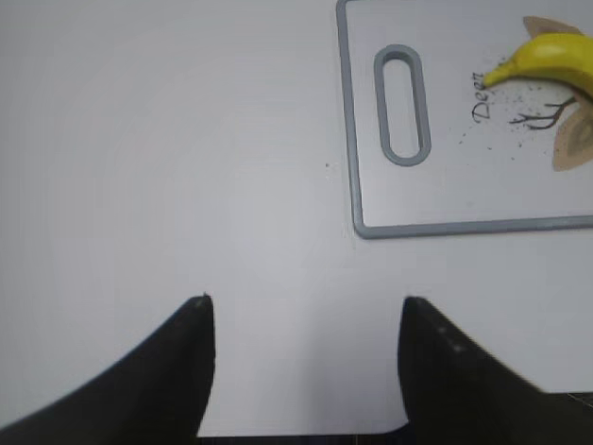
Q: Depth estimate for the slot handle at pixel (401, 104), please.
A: 38.8 centimeters.
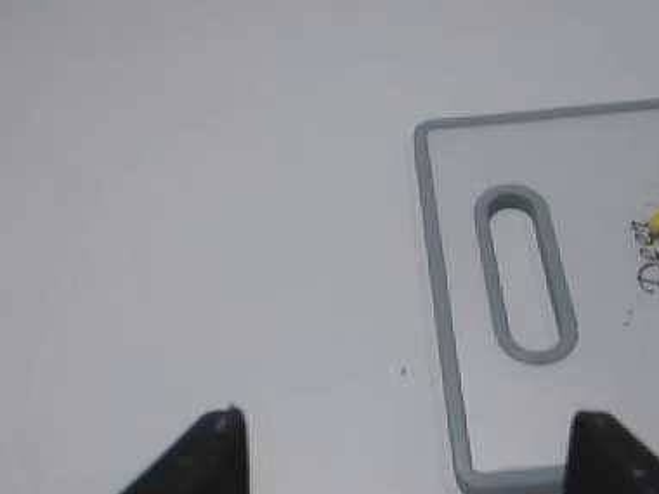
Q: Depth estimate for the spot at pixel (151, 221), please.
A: 48.6 centimeters.
